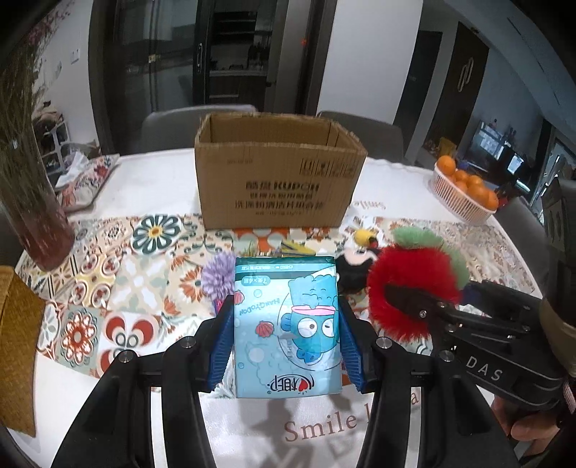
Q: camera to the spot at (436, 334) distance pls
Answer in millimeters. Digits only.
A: 86
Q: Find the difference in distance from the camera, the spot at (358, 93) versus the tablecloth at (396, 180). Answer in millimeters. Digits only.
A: 566
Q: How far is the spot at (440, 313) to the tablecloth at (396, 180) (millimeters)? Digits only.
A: 575
